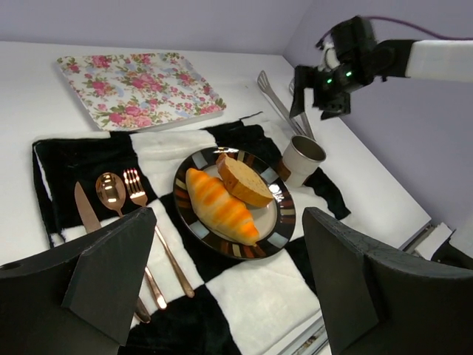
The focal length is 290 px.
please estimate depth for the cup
533mm
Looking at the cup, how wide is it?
67mm
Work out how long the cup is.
101mm
